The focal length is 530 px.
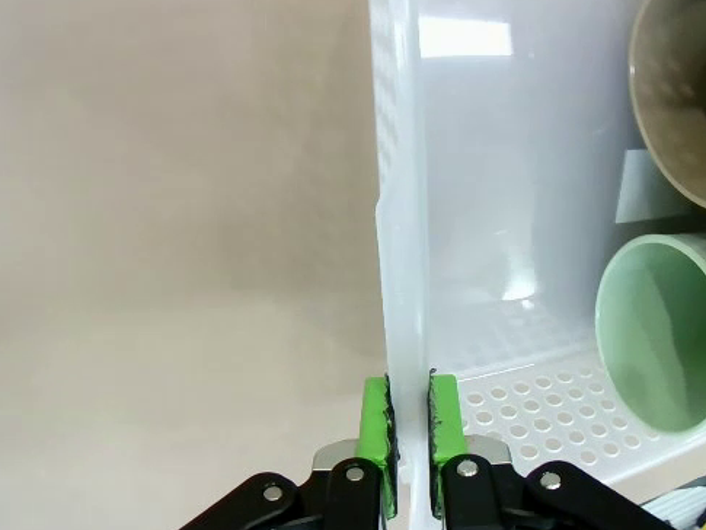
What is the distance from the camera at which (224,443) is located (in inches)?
10.35

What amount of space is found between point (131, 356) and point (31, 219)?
78 millimetres

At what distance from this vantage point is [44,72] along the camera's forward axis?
16.2 centimetres

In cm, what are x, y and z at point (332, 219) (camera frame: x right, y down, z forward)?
(-0.8, -1.8, 20.7)

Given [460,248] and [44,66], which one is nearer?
[44,66]

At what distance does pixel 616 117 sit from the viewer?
19.6 centimetres

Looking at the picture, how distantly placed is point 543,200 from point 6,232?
22.9 centimetres

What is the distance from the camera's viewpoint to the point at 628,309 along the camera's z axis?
0.706 ft

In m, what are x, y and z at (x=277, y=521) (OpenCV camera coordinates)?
(-0.015, 0.049, 0.093)

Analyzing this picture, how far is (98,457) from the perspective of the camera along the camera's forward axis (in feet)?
0.853

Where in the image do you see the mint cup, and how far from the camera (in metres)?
(665,335), 0.208 metres

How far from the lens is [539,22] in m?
0.174

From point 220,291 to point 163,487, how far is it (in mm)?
144

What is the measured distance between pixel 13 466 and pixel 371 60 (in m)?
0.301

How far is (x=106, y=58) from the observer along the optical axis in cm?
16.5

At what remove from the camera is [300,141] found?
0.190 m

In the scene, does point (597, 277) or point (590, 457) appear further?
point (597, 277)

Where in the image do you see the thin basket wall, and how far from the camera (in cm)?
[398,130], 11.2 cm

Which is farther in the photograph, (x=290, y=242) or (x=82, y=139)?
(x=290, y=242)
